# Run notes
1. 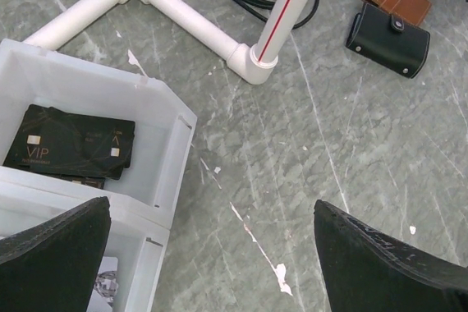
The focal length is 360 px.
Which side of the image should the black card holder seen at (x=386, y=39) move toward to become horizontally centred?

left

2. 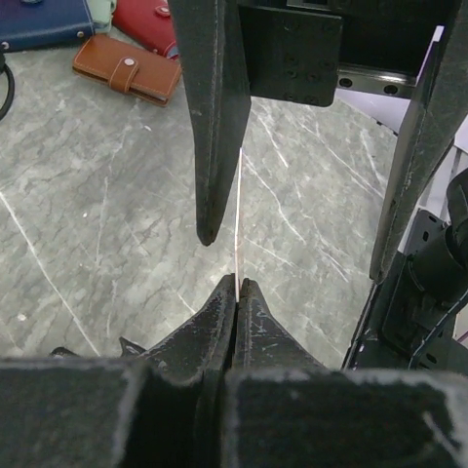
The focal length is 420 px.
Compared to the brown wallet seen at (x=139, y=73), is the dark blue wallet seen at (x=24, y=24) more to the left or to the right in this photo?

left

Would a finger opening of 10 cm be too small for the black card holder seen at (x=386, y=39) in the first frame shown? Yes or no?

no

